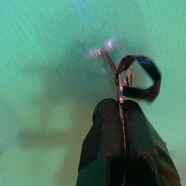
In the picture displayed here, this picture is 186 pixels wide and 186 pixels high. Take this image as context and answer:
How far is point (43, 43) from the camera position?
0.305 ft

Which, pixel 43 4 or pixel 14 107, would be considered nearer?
pixel 43 4

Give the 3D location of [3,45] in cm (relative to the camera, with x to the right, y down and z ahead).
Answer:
(-4.6, -2.5, 9.1)

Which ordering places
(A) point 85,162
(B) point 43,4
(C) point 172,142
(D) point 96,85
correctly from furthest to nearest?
(C) point 172,142, (D) point 96,85, (B) point 43,4, (A) point 85,162

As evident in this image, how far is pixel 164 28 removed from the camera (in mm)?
96

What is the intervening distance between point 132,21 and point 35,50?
0.183 ft

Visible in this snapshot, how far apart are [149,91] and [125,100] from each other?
19 mm

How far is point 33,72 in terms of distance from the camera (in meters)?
0.100

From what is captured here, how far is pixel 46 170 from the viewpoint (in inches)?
5.37

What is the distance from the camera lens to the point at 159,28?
0.096m

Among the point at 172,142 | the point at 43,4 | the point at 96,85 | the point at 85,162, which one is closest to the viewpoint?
the point at 85,162

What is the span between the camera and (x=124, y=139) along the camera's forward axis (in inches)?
2.65

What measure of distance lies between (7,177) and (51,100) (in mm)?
76

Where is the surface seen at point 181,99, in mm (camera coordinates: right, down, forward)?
(66, 5, 122)

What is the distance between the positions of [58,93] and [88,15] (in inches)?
1.92

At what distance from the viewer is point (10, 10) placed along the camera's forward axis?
0.275 feet

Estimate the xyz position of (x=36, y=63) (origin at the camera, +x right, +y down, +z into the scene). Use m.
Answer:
(-0.031, -0.016, 0.098)

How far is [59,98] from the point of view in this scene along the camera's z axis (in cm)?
10.9

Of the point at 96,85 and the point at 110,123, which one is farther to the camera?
the point at 96,85

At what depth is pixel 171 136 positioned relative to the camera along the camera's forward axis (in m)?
0.138

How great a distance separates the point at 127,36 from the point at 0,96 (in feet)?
0.269

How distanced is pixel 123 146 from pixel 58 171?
0.096m

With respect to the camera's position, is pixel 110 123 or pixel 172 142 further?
pixel 172 142
